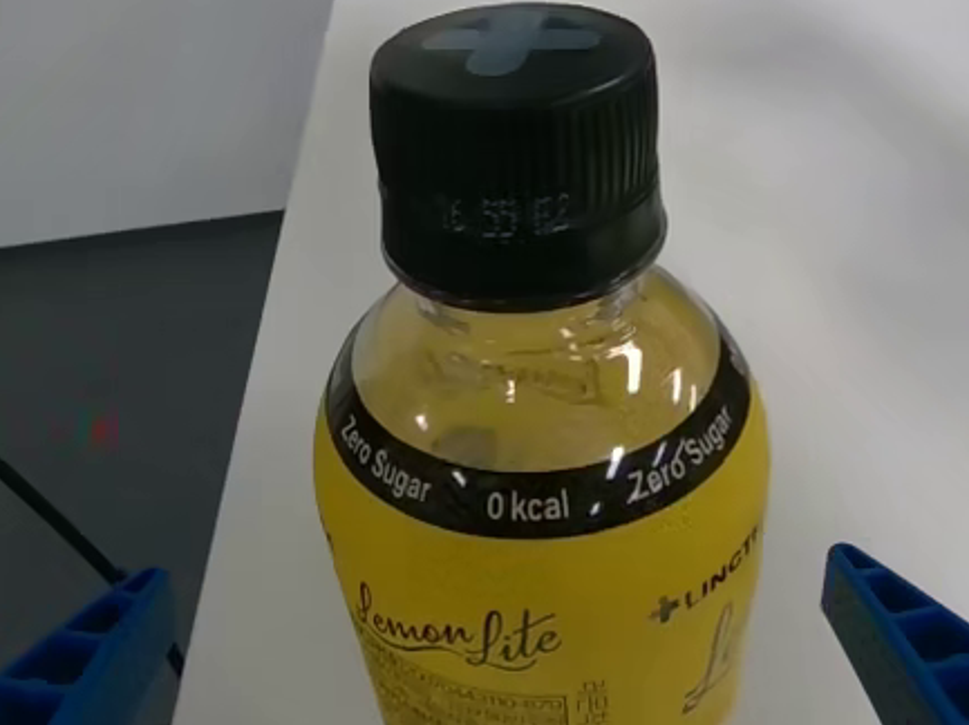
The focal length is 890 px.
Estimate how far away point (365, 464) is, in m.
0.102
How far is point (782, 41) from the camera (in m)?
0.620
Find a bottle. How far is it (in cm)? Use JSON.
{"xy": [540, 504], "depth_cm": 9.4}
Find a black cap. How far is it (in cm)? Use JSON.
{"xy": [495, 155], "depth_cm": 8.2}
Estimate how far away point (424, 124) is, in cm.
8.3
